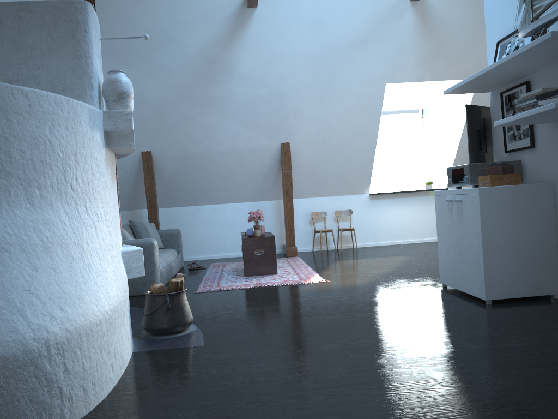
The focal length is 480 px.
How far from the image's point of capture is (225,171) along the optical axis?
8067 millimetres

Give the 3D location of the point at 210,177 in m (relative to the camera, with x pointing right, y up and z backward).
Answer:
(-1.15, 0.54, -8.11)

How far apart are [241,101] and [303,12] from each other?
1.55 meters

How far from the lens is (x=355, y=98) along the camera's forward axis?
7.41 metres

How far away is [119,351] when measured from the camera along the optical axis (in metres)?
2.73

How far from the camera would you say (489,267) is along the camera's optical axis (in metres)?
3.78

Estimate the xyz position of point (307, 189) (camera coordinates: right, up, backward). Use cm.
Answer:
(50, 36, -850)

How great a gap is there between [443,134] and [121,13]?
18.8ft

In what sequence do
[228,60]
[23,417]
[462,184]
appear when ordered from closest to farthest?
[23,417] < [462,184] < [228,60]

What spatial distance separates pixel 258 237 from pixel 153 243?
1.39 meters

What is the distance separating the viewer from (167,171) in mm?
7939

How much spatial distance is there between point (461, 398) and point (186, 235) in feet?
22.3

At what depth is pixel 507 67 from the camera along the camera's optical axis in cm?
373

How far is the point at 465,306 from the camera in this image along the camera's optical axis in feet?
12.4

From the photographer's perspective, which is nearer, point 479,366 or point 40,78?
point 479,366

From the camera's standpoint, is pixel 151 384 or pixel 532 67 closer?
pixel 151 384

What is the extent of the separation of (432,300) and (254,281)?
2.26 meters

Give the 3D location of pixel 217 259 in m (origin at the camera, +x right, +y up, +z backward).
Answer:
(-1.06, -0.87, -8.30)

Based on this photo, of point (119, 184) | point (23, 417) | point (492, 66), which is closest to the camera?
point (23, 417)

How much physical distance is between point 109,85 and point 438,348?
2.65 meters

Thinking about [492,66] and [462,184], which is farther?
[462,184]

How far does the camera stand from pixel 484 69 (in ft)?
12.6

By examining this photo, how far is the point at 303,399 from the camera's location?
2.24 m
